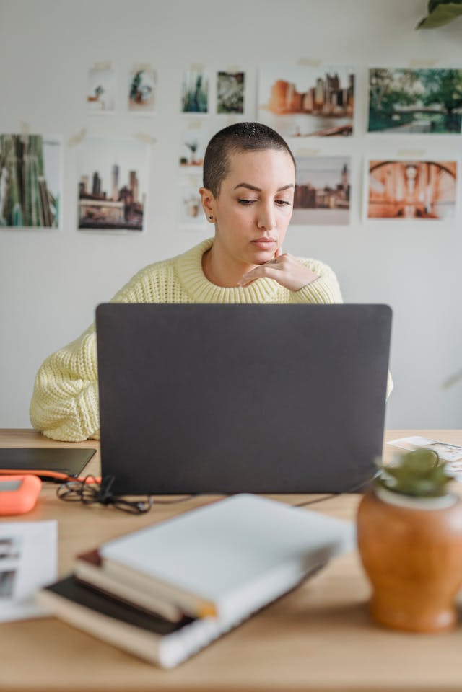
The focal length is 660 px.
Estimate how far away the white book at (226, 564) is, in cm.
59.1
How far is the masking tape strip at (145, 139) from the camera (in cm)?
270.3
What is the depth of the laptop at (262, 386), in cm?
85.1
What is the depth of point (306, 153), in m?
2.721
